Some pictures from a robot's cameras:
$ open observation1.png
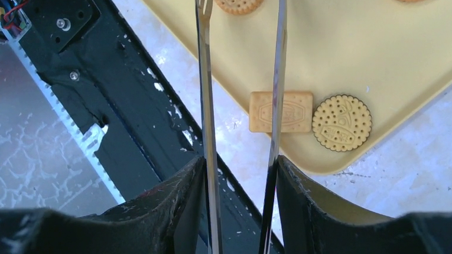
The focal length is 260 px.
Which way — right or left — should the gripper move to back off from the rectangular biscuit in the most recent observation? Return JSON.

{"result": "left"}

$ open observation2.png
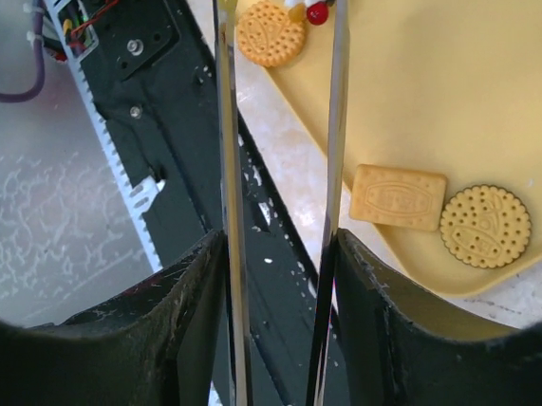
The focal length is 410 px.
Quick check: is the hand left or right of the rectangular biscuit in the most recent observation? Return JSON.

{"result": "left"}

